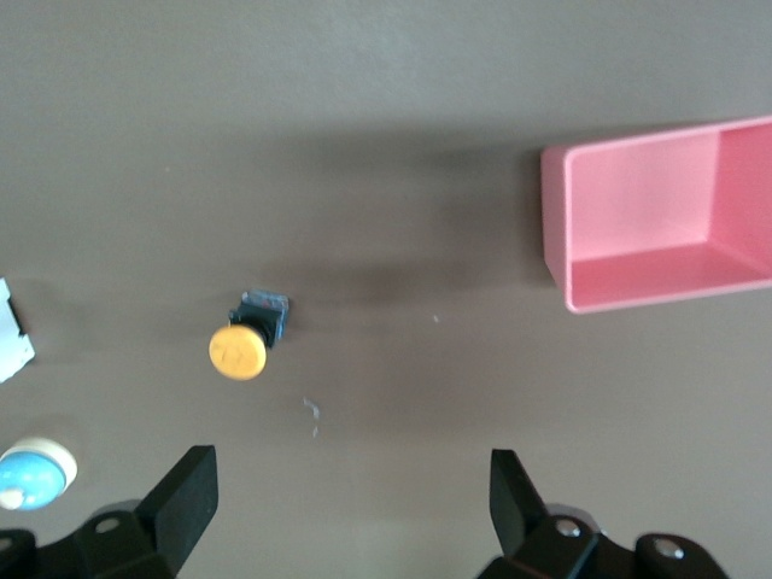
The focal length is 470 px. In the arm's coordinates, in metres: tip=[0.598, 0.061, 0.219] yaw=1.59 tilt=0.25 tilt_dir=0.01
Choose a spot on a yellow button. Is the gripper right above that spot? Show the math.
Yellow button: at (237, 346)
Going straight down, the gripper lands at: (372, 264)
Error right in the picture ≈ -0.090 m
Error up in the picture ≈ -0.032 m
Picture right, in the arm's axes = (cos(yaw), sin(yaw)) = (cos(1.59), sin(1.59)) = (-0.019, 1.000)
Picture up, in the arm's axes = (-sin(yaw), cos(yaw)) = (-1.000, -0.019)
Move = error right · picture right + error up · picture up = -0.090 · (-0.019, 1.000) + (-0.032) · (-1.000, -0.019) = (0.034, -0.089) m
Target = tip + move = (0.598, 0.061) + (0.034, -0.089) = (0.632, -0.028) m
Distance to move = √(0.034² + (-0.089)²) = 0.095 m
Lined up (within 0.02 m)? 0.095 ≥ 0.02, so no
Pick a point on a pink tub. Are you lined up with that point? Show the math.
Pink tub: at (658, 217)
Going straight down, the gripper lands at: (372, 264)
Error right in the picture ≈ 0.223 m
Error up in the picture ≈ 0.037 m
Picture right, in the arm's axes = (cos(yaw), sin(yaw)) = (cos(1.59), sin(1.59)) = (-0.019, 1.000)
Picture up, in the arm's axes = (-sin(yaw), cos(yaw)) = (-1.000, -0.019)
Move = error right · picture right + error up · picture up = 0.223 · (-0.019, 1.000) + 0.037 · (-1.000, -0.019) = (-0.041, 0.222) m
Target = tip + move = (0.598, 0.061) + (-0.041, 0.222) = (0.557, 0.283) m
Distance to move = √((-0.041)² + 0.222²) = 0.226 m
Lined up (within 0.02 m)? 0.226 ≥ 0.02, so no
